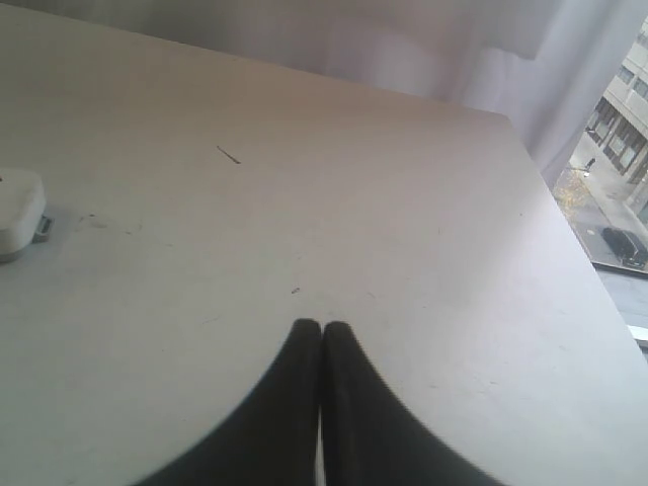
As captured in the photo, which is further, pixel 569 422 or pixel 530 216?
pixel 530 216

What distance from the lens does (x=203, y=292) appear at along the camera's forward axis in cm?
33.1

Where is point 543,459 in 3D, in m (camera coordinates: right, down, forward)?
(0.120, 0.131, 0.274)

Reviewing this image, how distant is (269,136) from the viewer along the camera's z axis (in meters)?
0.524

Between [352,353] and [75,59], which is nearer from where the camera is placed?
[352,353]

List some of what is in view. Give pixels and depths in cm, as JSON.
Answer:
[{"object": "power strip", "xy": [17, 210], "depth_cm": 31.3}]

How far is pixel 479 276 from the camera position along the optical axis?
0.393 m

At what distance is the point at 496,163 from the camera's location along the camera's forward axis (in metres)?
0.563

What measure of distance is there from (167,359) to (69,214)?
0.155m

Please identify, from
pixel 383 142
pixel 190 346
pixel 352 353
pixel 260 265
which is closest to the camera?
pixel 352 353

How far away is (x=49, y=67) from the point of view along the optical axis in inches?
22.07

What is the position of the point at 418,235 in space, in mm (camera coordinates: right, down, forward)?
(82, 14, 425)

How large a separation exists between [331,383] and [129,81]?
0.559 meters

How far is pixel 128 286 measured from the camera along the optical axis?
0.323 metres

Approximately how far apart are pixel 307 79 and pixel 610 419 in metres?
0.519

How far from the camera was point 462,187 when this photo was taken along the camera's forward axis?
50.6 cm

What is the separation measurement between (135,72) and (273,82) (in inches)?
6.54

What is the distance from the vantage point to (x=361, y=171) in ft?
1.631
